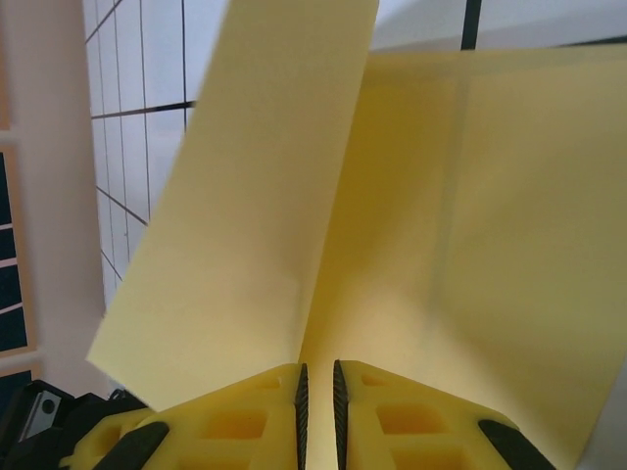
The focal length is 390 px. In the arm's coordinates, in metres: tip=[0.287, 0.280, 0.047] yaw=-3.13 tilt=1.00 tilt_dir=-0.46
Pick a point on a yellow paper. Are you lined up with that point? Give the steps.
Yellow paper: pixel (210, 308)
Spot straight below the gripper: (416, 350)
Gap right in the image ≈ -0.035 m
Gap up in the image ≈ 0.013 m
Image right, in the arm's axes = (cos(yaw), sin(yaw)) = (cos(-3.13), sin(-3.13)) = (-1.000, -0.012)
Image up, in the arm's axes = (-sin(yaw), cos(yaw)) = (0.012, -1.000)
Move = gap right * image right + gap up * image up = -0.035 * (-1.000, -0.012) + 0.013 * (0.012, -1.000) = (0.035, -0.013) m
Goal = tip + move = (0.287, 0.280) + (0.035, -0.013) = (0.322, 0.267) m
Length of the move = sqrt(0.035^2 + (-0.013)^2) = 0.037 m
Lined up (within 0.02 m)? 0.037 >= 0.02, so no
